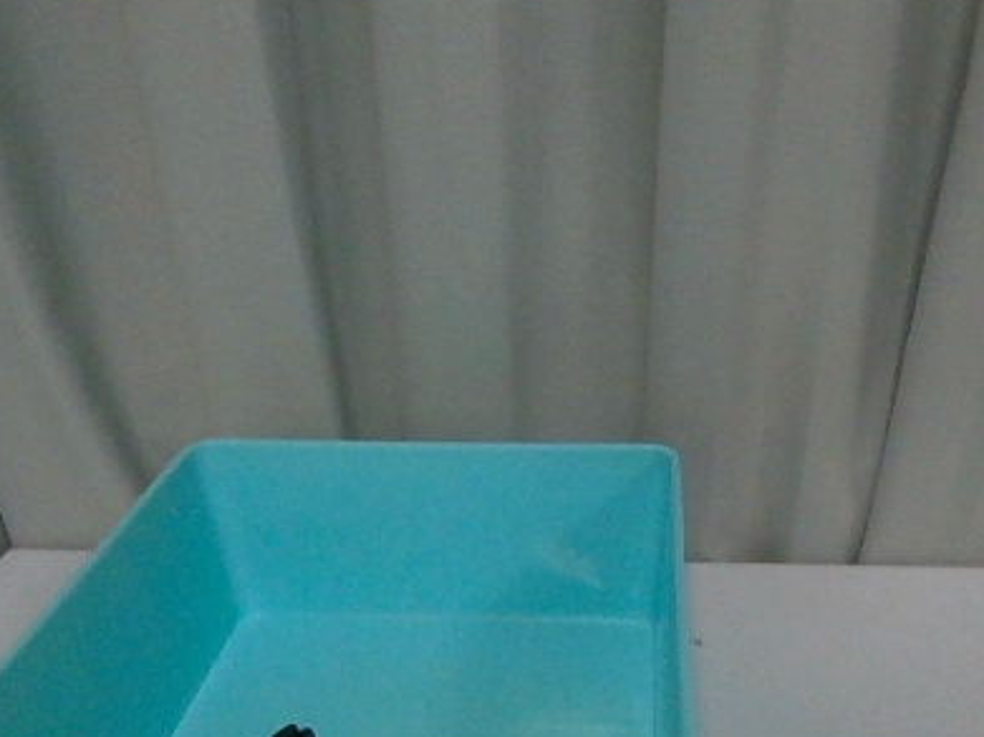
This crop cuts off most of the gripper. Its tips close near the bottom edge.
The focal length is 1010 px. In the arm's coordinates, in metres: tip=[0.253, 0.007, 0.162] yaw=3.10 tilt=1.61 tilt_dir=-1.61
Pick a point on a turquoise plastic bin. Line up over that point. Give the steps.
Turquoise plastic bin: pixel (195, 632)
Spot straight below the gripper: below the picture
Gap right in the picture ≈ -0.211 m
Gap up in the picture ≈ 0.326 m
Picture right, in the arm's axes = (cos(yaw), sin(yaw)) = (cos(3.10), sin(3.10)) = (-0.999, 0.042)
Picture up, in the arm's axes = (-sin(yaw), cos(yaw)) = (-0.042, -0.999)
Move = gap right × picture right + gap up × picture up = -0.211 × (-0.999, 0.042) + 0.326 × (-0.042, -0.999) = (0.197, -0.335) m
Goal = tip + move = (0.253, 0.007) + (0.197, -0.335) = (0.450, -0.328) m
Length of the move = √(0.197² + (-0.335)²) = 0.389 m
Already lined up (within 0.02 m)? 0.389 ≥ 0.02, so no
